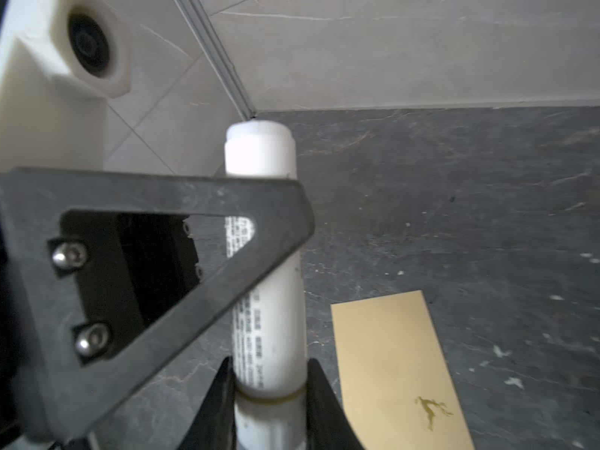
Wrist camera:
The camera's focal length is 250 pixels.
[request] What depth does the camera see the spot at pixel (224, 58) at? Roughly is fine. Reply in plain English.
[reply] 64 centimetres.
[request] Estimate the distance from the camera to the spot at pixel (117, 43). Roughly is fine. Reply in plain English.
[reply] Looks like 10 centimetres.
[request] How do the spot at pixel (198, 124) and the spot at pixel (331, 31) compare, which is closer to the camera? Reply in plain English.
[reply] the spot at pixel (331, 31)
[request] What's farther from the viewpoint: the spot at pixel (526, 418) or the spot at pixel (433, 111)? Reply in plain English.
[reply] It's the spot at pixel (433, 111).
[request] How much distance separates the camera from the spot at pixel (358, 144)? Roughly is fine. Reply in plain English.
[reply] Looks like 49 centimetres.
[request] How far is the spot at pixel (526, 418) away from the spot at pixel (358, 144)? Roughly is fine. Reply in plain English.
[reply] I get 40 centimetres.
